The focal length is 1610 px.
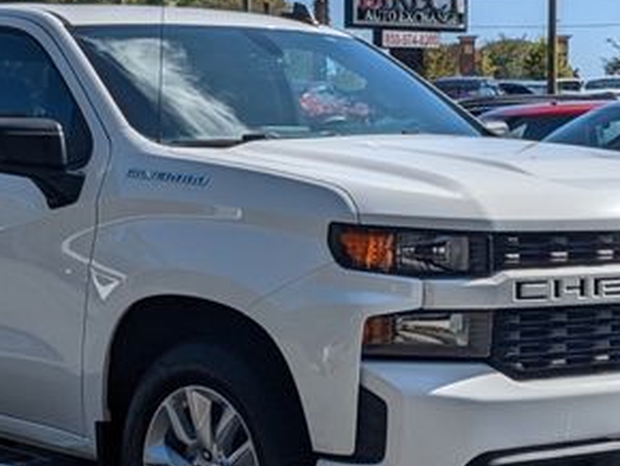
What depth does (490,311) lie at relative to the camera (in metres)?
4.63

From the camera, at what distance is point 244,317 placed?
495 centimetres

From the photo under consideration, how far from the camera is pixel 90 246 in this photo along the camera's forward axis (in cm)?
538

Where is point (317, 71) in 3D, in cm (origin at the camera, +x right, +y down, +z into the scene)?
(3, -63, 634)

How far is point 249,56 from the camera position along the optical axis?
6.16 metres

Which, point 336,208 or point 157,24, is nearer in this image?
point 336,208

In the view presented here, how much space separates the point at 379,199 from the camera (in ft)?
15.3

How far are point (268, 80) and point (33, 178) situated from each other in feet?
3.31

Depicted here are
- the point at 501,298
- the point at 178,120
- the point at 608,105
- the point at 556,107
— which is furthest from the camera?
the point at 556,107

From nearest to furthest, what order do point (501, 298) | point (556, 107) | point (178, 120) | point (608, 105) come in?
1. point (501, 298)
2. point (178, 120)
3. point (608, 105)
4. point (556, 107)

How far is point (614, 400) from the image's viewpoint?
475 centimetres

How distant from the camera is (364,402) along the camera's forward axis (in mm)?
4577

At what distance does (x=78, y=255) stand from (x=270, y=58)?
126 cm

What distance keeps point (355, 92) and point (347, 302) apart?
1851 millimetres

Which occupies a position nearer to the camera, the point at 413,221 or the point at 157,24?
the point at 413,221

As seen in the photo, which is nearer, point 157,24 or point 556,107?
point 157,24

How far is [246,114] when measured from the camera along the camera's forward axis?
582 cm

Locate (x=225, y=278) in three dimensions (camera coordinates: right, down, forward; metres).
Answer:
(-0.26, 0.14, 4.89)

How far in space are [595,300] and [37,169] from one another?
199 cm

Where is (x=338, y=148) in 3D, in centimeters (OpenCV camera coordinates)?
(10, -28, 545)

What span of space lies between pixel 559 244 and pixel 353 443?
84cm

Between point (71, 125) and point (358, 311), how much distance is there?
1.59 m

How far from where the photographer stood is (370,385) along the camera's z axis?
456cm
